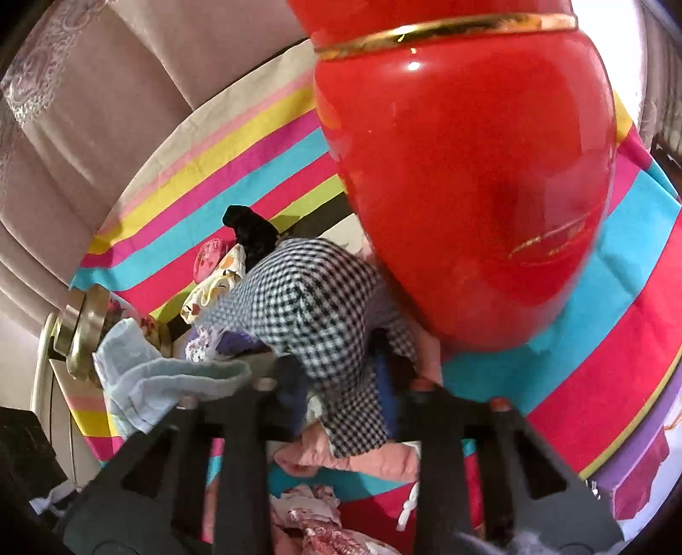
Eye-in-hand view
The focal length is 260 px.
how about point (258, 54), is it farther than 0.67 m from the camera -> Nope.
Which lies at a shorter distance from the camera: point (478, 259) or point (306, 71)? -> Point (478, 259).
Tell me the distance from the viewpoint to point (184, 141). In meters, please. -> 0.346 m.
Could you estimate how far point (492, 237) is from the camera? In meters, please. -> 0.064 m.
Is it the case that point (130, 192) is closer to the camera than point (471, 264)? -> Nope.
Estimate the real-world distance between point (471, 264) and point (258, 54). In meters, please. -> 0.445 m.
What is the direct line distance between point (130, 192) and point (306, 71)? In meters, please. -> 0.386 m.
